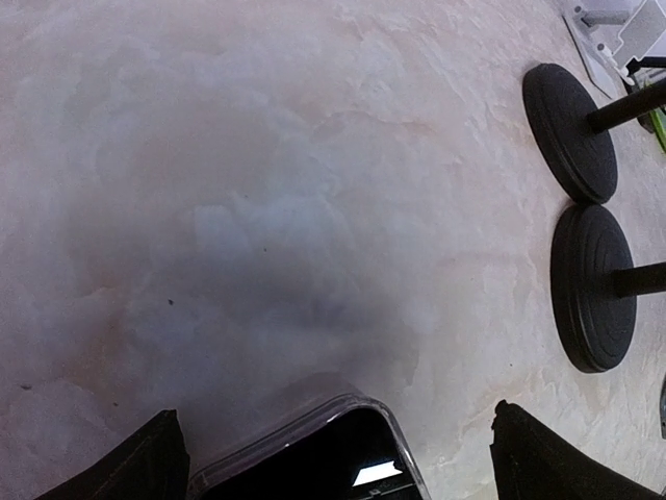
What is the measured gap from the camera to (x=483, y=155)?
6.90 inches

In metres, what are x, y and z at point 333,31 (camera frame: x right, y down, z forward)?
(0.000, -0.101, 0.150)

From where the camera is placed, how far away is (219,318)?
0.357 ft

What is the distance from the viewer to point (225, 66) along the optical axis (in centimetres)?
12.4

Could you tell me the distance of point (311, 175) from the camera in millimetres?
131

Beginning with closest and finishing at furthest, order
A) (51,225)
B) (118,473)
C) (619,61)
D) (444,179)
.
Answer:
1. (118,473)
2. (51,225)
3. (444,179)
4. (619,61)

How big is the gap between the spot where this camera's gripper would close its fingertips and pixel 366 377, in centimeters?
3.4

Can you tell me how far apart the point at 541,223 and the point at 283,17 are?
0.568ft

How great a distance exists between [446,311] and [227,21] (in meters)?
0.152

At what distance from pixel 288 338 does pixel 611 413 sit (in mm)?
255

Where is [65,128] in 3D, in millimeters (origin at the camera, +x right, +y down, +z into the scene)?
(-91, -41, 96)

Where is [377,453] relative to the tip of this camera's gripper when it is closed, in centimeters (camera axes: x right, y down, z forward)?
(1.4, 2.0, 2.1)

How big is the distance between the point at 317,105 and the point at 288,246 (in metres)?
0.059

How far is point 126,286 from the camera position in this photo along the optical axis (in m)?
0.098

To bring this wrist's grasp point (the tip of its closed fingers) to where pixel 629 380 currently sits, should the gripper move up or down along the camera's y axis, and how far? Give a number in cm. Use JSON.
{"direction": "down", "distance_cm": 5.6}

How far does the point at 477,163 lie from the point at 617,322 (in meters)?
0.146

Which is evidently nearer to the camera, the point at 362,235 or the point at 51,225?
the point at 51,225

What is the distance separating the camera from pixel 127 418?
0.091 m

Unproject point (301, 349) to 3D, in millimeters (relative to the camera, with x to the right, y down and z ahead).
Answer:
(-11, 33, 118)

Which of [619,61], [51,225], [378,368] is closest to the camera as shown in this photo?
[51,225]

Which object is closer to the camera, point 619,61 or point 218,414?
point 218,414

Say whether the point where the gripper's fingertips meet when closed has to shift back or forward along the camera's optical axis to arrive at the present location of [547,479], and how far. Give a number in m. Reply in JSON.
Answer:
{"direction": "back", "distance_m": 0.032}

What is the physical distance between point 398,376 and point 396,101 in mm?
117

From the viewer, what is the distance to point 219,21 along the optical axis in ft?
0.415

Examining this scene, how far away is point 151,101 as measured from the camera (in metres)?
0.111

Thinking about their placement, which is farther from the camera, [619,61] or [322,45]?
[619,61]

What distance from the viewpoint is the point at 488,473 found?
142 millimetres
